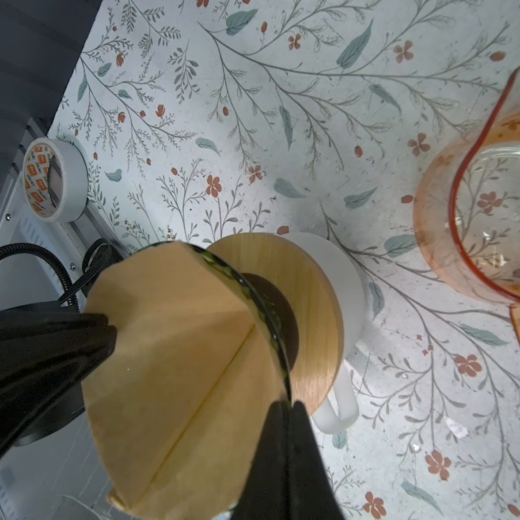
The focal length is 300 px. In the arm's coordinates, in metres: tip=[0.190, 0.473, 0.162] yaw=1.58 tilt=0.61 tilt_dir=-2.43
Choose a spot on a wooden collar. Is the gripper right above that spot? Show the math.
Wooden collar: at (311, 311)
Where the gripper would land: (333, 358)
Offset right in the picture ≈ -0.011 m
Offset up in the picture ≈ 0.020 m
Picture right, in the arm's axes = (cos(yaw), sin(yaw)) = (cos(1.58), sin(1.58)) = (-0.009, 1.000)
Picture up, in the arm's axes = (-sin(yaw), cos(yaw)) = (-1.000, -0.009)
Move = offset right × picture right + offset up × picture up = -0.011 × (-0.009, 1.000) + 0.020 × (-1.000, -0.009) = (-0.020, -0.011) m
Goal = tip + move = (0.190, 0.473) + (-0.020, -0.011) = (0.170, 0.462) m
Distance to move = √((-0.020)² + (-0.011)²) = 0.023 m
Lined up (within 0.02 m)? 0.023 ≥ 0.02, so no
